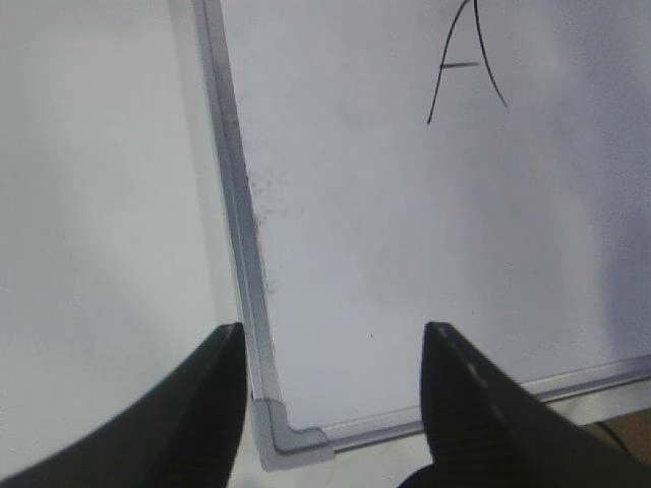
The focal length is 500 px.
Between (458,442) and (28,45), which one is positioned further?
(28,45)

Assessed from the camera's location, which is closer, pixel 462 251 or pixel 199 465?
pixel 199 465

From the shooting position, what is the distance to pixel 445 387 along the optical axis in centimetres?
10.0

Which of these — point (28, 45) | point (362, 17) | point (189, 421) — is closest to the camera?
point (189, 421)

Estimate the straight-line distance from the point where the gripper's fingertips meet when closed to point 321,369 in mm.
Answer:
223

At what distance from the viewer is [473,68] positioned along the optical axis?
0.366m

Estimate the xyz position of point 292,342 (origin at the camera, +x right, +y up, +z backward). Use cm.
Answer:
(-2.2, -7.6, -33.1)

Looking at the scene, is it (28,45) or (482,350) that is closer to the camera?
(28,45)

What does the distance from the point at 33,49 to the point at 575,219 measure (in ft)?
1.276

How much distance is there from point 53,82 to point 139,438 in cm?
30.6

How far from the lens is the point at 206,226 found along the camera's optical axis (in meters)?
0.330

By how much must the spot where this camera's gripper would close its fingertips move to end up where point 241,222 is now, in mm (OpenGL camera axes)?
(-57, 35, -208)

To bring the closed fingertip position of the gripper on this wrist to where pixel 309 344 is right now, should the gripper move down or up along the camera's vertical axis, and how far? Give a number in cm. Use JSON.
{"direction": "down", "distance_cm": 4.6}

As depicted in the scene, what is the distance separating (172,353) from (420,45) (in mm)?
270

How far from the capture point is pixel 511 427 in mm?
75

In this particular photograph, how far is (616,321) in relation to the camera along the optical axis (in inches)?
15.07

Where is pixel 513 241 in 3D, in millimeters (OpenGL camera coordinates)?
(137, -10, -367)

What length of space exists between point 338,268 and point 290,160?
0.080 meters

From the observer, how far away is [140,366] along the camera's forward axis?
0.318 meters

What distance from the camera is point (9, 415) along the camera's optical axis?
30.2cm

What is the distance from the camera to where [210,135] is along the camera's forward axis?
33.3cm

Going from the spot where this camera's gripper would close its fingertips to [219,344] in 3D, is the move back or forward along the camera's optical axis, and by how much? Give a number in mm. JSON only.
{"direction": "back", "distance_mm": 18}

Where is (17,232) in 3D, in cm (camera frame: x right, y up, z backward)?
(-18.7, -0.3, -30.7)

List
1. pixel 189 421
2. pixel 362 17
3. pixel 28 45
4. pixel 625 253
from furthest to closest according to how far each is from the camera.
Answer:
pixel 625 253 → pixel 362 17 → pixel 28 45 → pixel 189 421

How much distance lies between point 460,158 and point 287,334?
0.175 m

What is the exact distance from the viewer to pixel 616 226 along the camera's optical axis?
0.386 m
